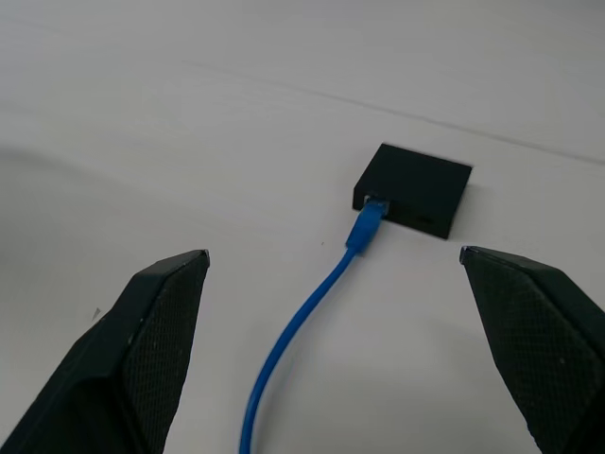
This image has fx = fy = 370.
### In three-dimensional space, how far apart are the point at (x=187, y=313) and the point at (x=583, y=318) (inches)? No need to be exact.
3 inches

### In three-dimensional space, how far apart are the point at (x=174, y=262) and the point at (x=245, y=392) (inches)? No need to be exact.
3 inches

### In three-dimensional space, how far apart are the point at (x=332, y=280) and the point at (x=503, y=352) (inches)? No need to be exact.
4 inches

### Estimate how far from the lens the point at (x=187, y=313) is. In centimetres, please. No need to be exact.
8 centimetres

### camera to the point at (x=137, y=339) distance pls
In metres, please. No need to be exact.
0.06 metres

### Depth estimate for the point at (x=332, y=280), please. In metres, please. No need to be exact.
0.18 metres

